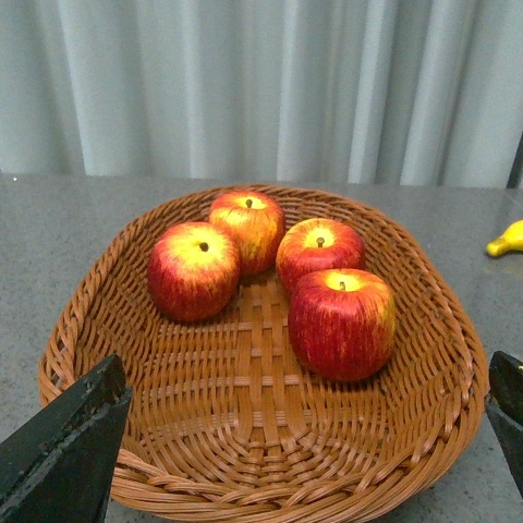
**Question:** What's the approach distance from the fingertips to the basket near (184, 435) (cm)?
**Answer:** 8.7 centimeters

**Question:** What two moves in the plane perpendicular to the gripper's axis would put the TCP in line with the basket near (184, 435) (cm)?
**Answer:** left by 5.1 centimeters, down by 13.4 centimeters

